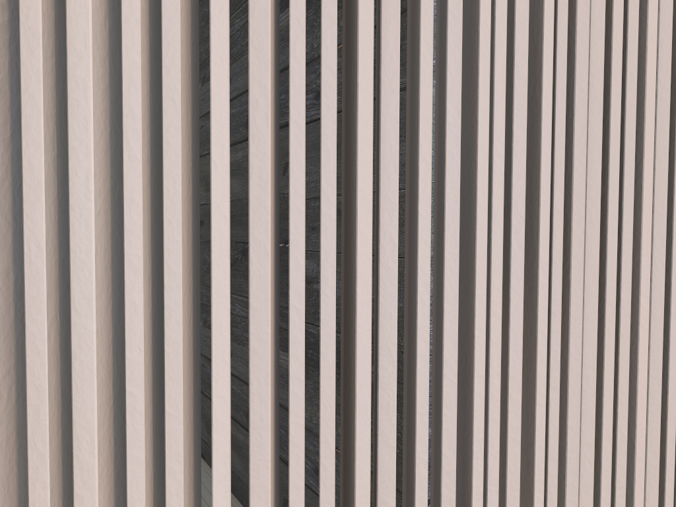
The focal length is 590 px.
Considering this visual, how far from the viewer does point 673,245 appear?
0.68m

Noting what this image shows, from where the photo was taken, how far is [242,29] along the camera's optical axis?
2.00 m

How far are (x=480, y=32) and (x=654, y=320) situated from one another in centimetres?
39

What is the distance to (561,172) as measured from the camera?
1.91 feet

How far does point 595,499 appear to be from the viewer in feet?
2.13

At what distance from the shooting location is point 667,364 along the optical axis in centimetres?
69

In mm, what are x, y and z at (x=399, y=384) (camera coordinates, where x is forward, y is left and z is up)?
(1233, -130, -276)

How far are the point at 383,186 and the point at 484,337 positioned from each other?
171 millimetres

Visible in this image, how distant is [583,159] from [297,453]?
40 centimetres

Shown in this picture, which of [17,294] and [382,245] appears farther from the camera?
[382,245]

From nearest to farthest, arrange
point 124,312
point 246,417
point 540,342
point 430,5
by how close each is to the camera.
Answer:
point 124,312 < point 430,5 < point 540,342 < point 246,417

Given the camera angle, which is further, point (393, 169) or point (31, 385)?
point (393, 169)

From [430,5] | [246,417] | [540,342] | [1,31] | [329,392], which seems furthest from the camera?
[246,417]

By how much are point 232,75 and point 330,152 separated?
5.84 ft

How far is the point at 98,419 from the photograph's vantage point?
378 mm

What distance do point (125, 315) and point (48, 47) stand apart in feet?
0.57

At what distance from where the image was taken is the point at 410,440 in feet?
1.74

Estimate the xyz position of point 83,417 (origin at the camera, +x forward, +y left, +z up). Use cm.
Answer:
(37, 16, -10)

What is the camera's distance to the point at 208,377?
242 centimetres

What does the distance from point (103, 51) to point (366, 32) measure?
0.65ft

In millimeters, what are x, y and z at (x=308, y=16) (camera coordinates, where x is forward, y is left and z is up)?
(1568, 79, 636)

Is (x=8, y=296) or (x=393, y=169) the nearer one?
(x=8, y=296)

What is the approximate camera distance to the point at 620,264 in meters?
0.64
